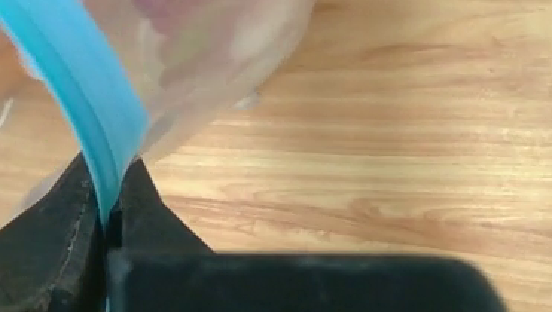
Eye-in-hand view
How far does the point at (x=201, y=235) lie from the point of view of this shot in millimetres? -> 408
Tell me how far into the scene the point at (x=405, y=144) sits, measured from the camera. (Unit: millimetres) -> 368
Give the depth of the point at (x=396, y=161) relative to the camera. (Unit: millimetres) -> 371
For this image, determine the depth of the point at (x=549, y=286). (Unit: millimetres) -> 367
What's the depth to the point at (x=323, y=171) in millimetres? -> 382
